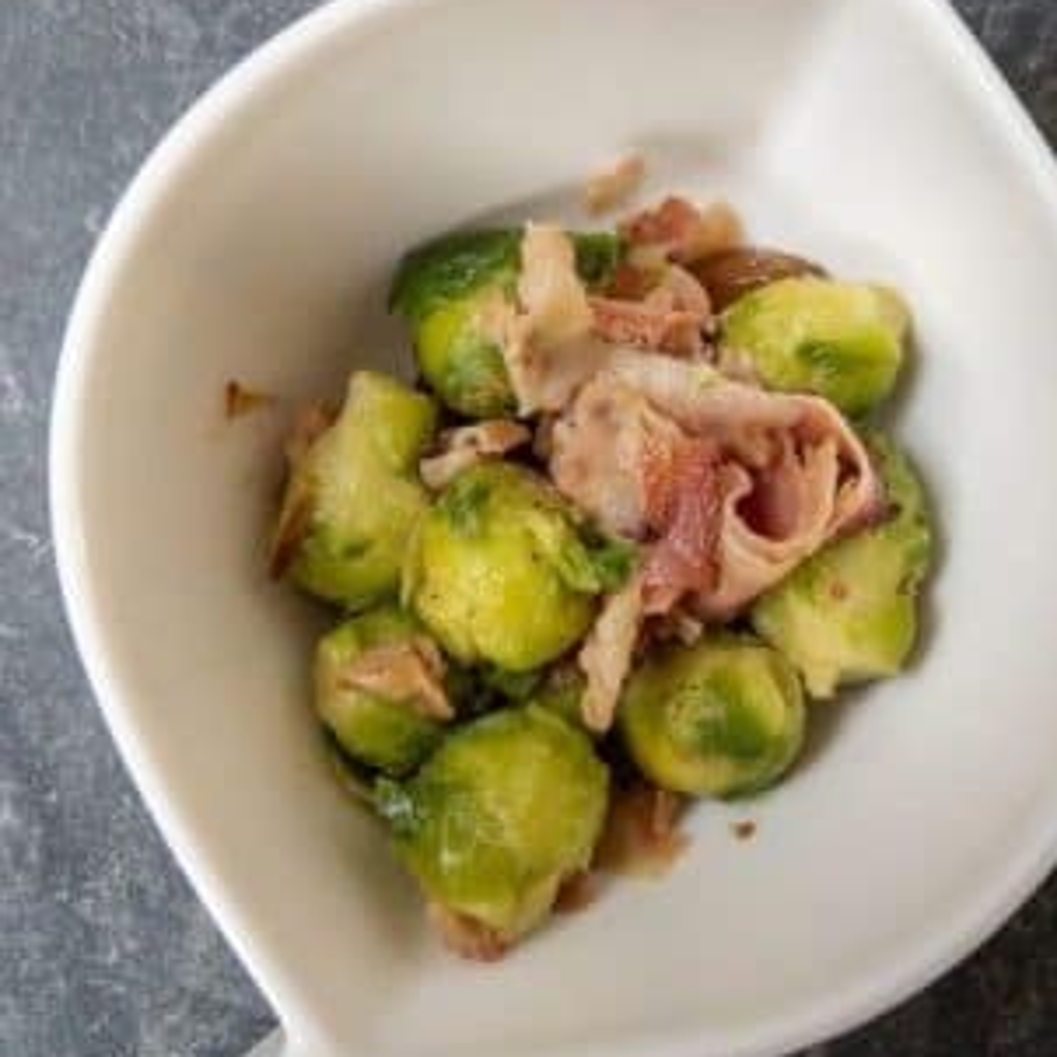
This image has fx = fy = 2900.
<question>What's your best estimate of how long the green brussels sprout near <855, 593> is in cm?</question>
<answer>3.6 centimeters.</answer>
